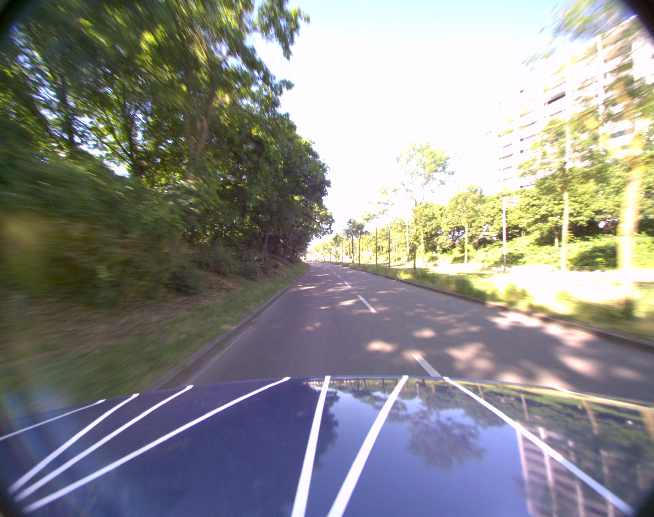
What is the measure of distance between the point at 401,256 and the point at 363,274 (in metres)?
51.5

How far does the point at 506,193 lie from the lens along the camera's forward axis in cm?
4019

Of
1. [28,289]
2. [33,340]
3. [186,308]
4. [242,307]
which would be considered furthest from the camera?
[242,307]

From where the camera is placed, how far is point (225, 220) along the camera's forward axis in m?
10.4

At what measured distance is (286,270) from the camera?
22.3m

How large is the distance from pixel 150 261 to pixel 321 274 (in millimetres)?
19414

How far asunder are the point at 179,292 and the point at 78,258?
276cm

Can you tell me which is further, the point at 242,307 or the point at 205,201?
the point at 242,307

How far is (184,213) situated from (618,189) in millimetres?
37449

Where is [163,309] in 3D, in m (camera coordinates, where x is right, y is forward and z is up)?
(-4.06, 5.66, -1.19)

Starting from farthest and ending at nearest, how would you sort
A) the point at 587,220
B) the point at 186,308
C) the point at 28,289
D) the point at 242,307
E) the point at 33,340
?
1. the point at 587,220
2. the point at 242,307
3. the point at 186,308
4. the point at 28,289
5. the point at 33,340

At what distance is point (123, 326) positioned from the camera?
4.34m

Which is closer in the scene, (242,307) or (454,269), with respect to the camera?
(242,307)

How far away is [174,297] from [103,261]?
9.68 ft

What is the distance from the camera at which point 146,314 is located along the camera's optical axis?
507cm

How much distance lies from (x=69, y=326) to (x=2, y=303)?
3.36 ft

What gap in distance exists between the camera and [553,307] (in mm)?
5673

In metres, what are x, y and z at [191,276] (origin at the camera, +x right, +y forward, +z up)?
(-4.29, 7.23, -0.49)

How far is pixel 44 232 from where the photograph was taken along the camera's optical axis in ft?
12.3

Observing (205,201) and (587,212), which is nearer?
(205,201)

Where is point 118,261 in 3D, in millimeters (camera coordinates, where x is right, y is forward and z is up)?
(-3777, 4144, -13)

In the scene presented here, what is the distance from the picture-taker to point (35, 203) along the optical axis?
350 centimetres

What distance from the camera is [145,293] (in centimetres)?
477
